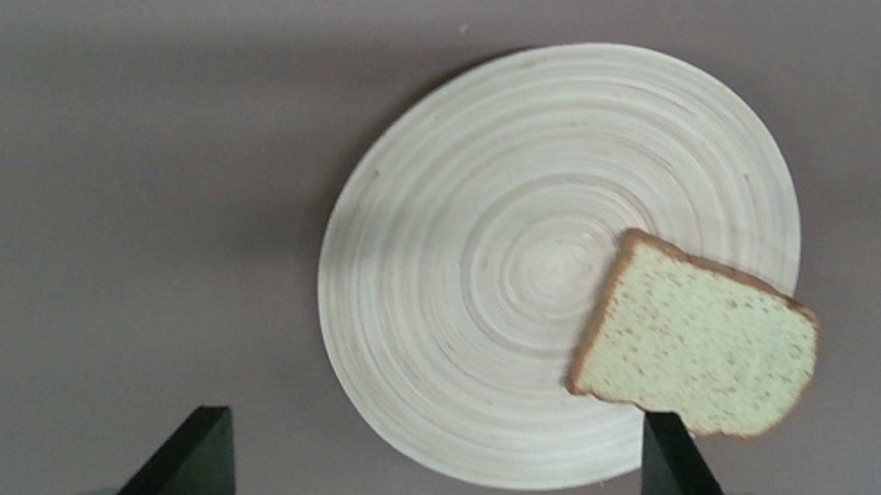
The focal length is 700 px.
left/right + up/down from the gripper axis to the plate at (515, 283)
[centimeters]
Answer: It's 3 centimeters right and 4 centimeters down in the gripper's frame.
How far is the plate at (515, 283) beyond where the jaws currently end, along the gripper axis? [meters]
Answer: Something like 0.28 meters.
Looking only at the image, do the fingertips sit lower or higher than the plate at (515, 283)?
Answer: The fingertips are lower in the image.
